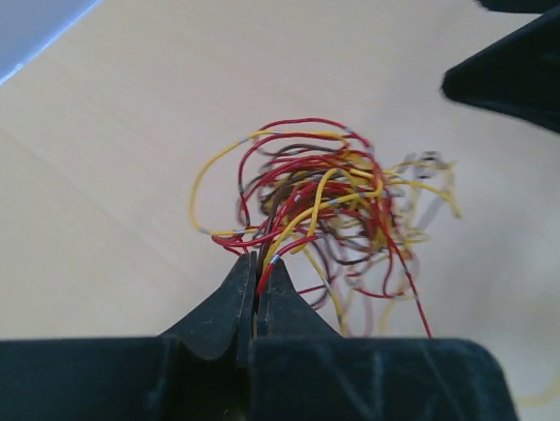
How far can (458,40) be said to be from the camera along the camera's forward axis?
0.418 meters

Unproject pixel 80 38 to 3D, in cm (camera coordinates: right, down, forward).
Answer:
(-22.9, -19.6, 46.3)

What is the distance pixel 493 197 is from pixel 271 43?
27.0 cm

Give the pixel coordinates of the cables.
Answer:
[328, 208]

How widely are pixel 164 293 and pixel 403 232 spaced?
8.02 inches

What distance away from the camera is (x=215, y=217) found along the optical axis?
1.166 ft

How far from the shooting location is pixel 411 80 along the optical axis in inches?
15.80

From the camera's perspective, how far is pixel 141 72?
433mm

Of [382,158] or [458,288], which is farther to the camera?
[382,158]

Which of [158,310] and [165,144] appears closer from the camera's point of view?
[158,310]

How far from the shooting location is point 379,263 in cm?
32.7

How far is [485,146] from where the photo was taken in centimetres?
36.4

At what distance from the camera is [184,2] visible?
0.473 m

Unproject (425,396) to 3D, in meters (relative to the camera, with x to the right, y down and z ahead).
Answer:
(0.011, 0.014, 0.031)

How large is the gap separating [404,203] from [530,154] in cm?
12.3

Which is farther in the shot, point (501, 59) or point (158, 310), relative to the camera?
point (158, 310)

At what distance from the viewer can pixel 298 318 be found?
0.087 m

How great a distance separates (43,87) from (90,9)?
4.72 inches
